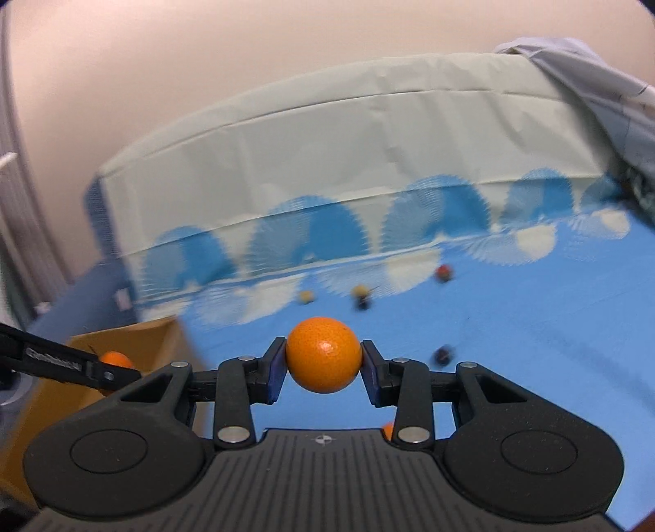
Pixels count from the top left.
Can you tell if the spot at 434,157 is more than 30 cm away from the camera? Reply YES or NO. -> YES
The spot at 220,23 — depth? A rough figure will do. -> 57 cm
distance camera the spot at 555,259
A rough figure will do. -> 49 cm
